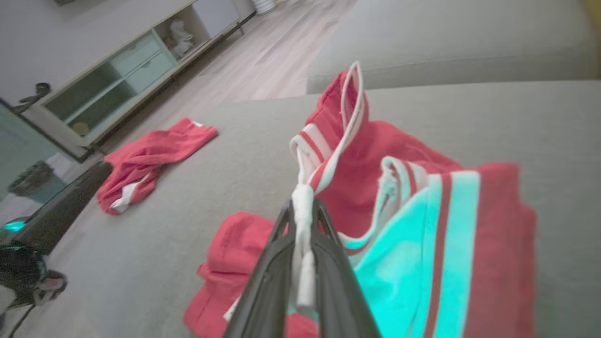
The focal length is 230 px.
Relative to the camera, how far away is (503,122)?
234 millimetres

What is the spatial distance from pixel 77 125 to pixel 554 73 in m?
2.464

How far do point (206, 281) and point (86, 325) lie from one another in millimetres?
236

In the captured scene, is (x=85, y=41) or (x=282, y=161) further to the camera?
(x=85, y=41)

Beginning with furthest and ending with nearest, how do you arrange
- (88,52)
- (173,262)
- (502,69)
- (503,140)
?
(88,52) > (502,69) > (173,262) > (503,140)

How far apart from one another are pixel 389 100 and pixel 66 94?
233.9 centimetres

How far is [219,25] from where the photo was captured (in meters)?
2.328

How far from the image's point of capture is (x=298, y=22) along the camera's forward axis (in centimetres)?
215.4

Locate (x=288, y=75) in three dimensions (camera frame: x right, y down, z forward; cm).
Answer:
(-7.8, -71.1, 146.2)

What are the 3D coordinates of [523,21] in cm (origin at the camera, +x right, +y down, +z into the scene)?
(39.6, -29.5, 38.3)

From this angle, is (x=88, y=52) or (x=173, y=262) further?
(x=88, y=52)

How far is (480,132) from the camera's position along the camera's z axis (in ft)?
0.772

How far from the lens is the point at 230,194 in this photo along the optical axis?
317mm

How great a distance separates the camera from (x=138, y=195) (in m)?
0.397

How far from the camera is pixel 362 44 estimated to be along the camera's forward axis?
1.736 feet

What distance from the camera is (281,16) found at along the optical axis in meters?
2.589

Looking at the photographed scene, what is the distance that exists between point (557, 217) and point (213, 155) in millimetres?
427
